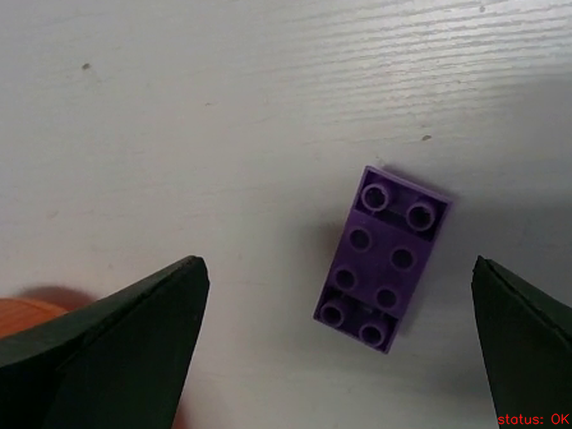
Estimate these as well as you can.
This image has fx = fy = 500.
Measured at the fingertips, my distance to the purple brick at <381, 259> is three centimetres.
